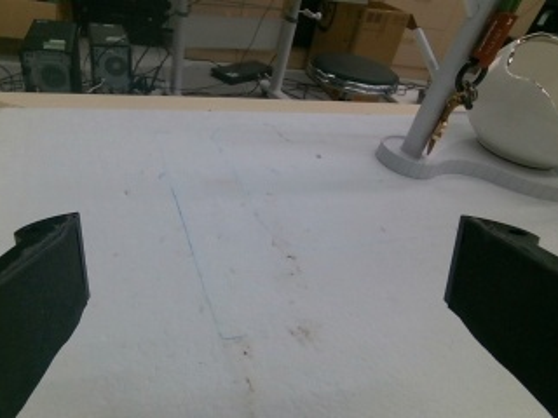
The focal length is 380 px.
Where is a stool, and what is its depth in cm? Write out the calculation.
Position in the image: (347, 74)
Edge pixels: (309, 67), (396, 88)
Span in pixels = √((396 − 309)² + (88 − 67)²) = 89 px
Real span ≈ 29.7 cm
Depth = focal length × real span / span in pixels = 380 × 29.7 / 89 = 126.8 cm
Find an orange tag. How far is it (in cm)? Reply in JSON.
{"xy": [494, 39], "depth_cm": 28.0}
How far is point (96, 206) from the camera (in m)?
0.253
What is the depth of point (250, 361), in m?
0.181
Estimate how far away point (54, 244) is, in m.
0.072
